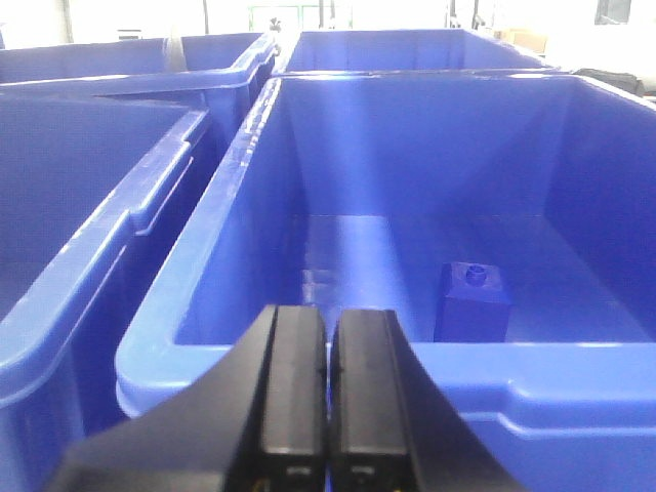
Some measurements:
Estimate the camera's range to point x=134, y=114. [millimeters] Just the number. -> 451
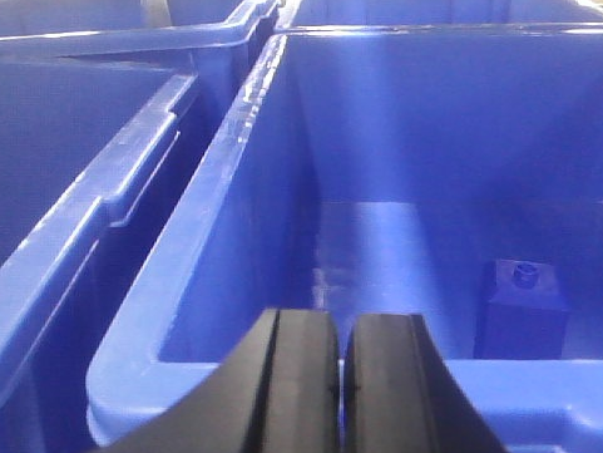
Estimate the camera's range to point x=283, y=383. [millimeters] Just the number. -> 94
